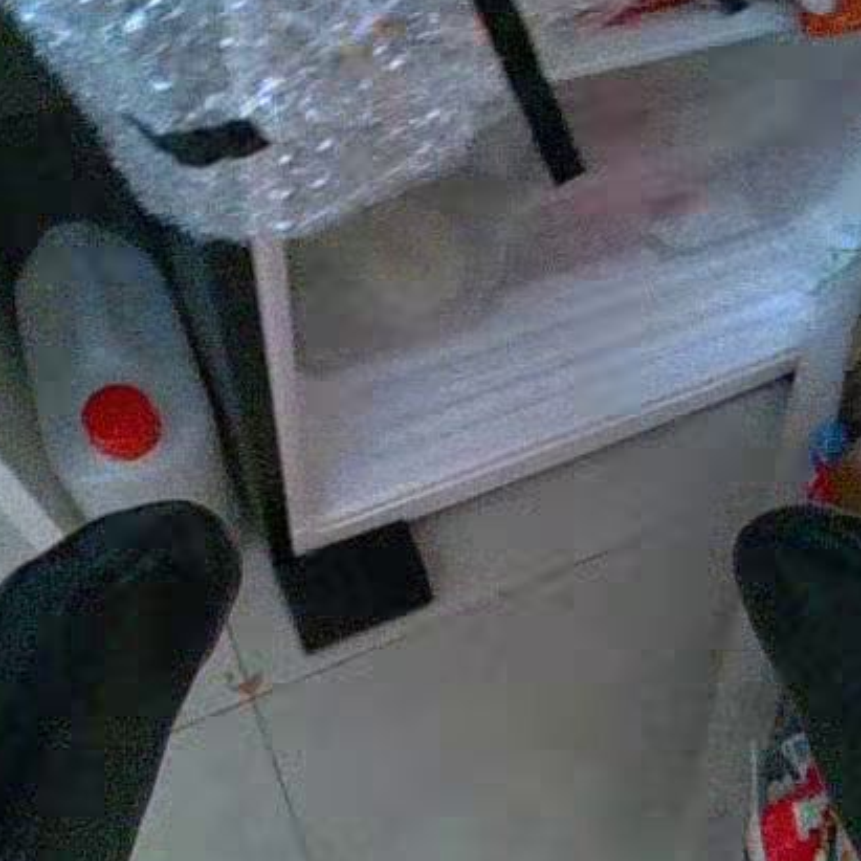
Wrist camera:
estimated depth of the red cap @ (120, 396)	49.9 centimetres.
width (the red cap @ (120, 396))	4.2 centimetres.
